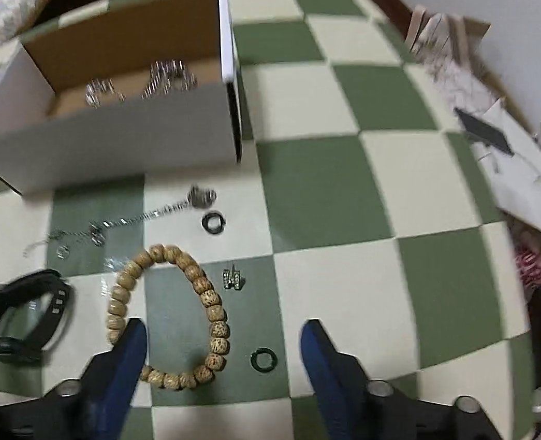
**Question:** please estimate depth for the green-and-cream checkered table at (329,213)
**Answer:** 195 mm

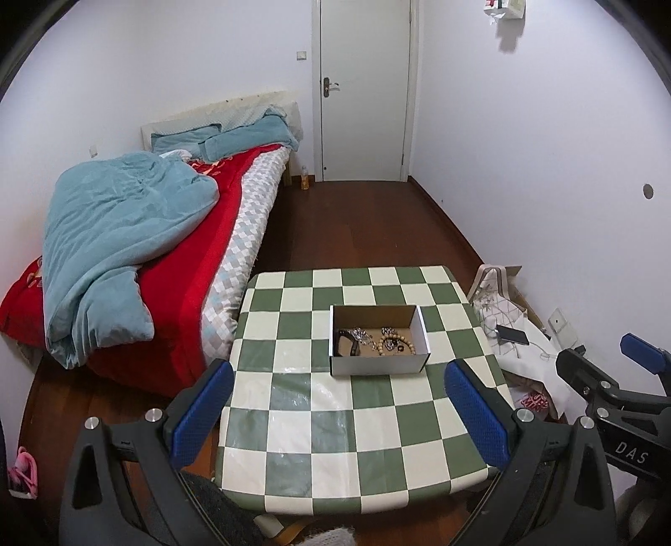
**Question:** please estimate depth for the open cardboard box at (380,341)
**Answer:** 531 mm

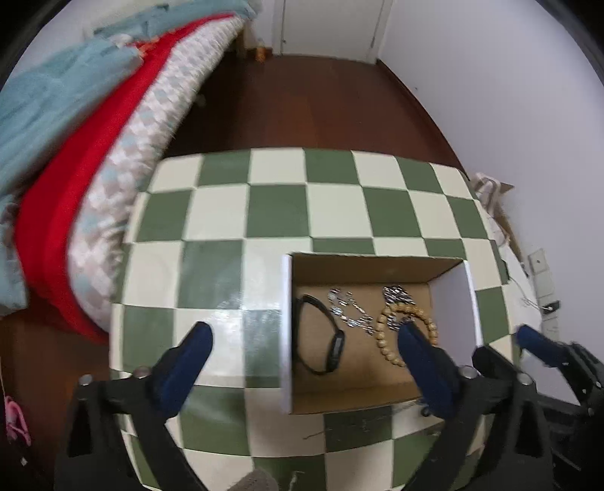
**Question:** please estimate depth for the green-and-cream checkered table at (241,211)
**Answer:** 273 mm

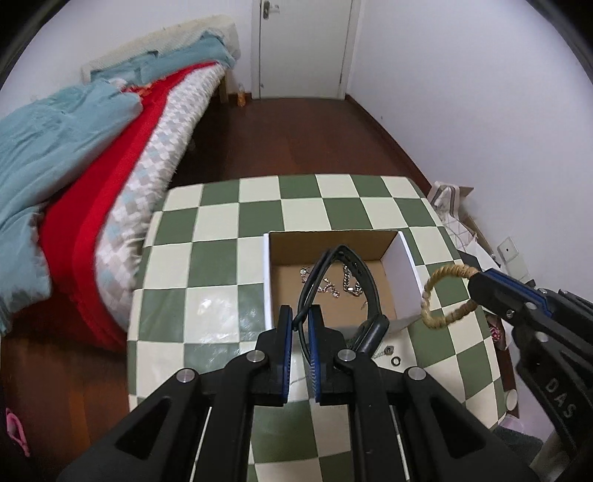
**Question:** please estimate depth for the checkered tabletop at (215,267)
**Answer:** 320 mm

